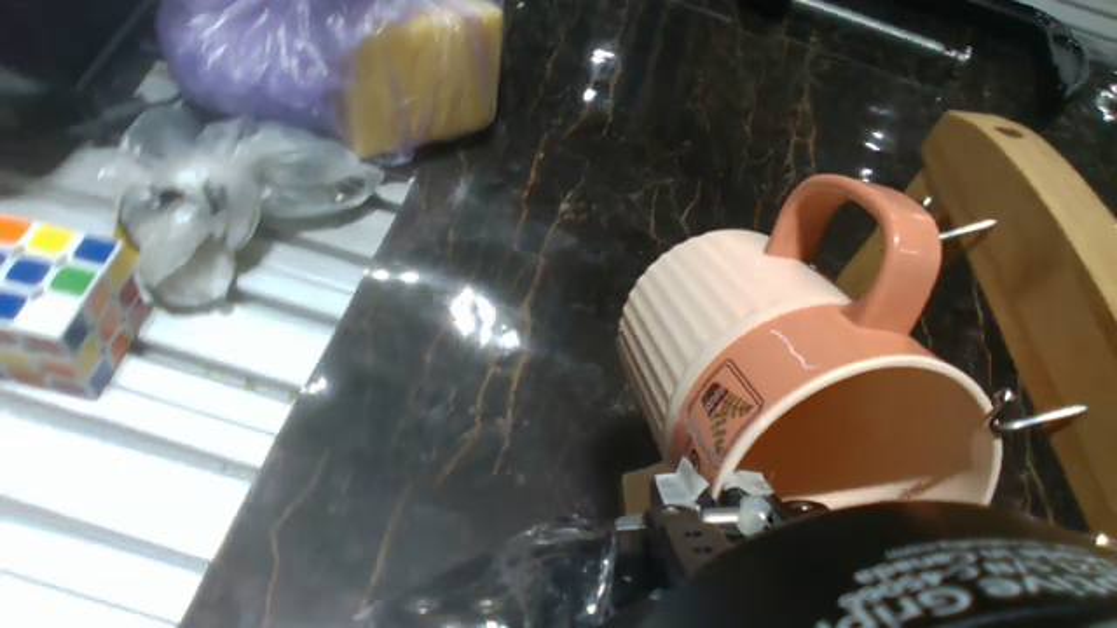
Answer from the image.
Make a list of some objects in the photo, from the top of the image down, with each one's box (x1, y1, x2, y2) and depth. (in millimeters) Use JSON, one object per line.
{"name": "yellow sponge", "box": [342, 0, 503, 157], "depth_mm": 432}
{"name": "crumpled clear plastic bag", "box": [157, 0, 499, 160], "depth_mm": 400}
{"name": "purple plastic bag", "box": [157, 0, 452, 134], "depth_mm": 400}
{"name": "crumpled clear plastic bag", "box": [119, 106, 384, 309], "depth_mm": 363}
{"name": "wooden mug rack", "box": [838, 112, 1117, 534], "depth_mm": 214}
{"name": "colorful puzzle cube", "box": [0, 215, 150, 398], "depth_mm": 323}

